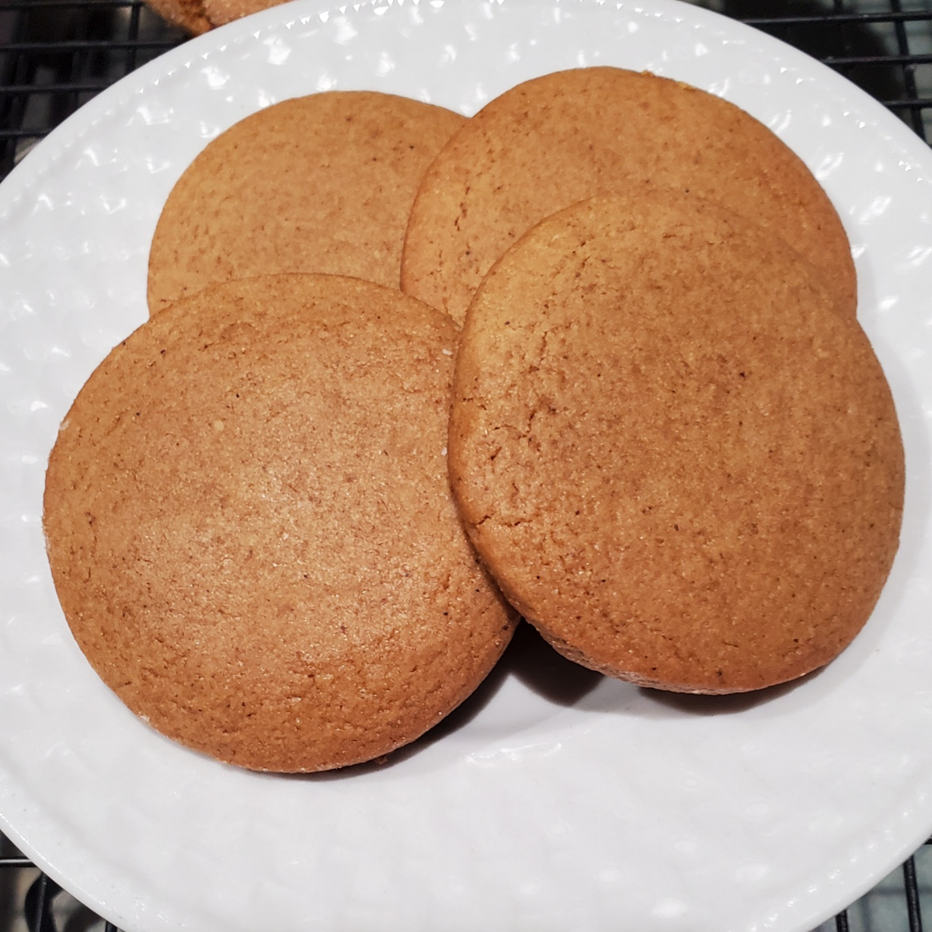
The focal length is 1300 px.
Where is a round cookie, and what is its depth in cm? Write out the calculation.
Location: (672, 446)
Edge pixels: (550, 218), (796, 672)
Apparent size = √((796 - 550)² + (672 - 218)²) = 516 px
Actual size ≈ 7.7 cm
Depth = focal length × actual size / apparent size = 1300 × 7.7 / 516 = 19.4 cm
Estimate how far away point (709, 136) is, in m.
0.217
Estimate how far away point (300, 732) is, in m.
0.194
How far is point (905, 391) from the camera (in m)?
0.216
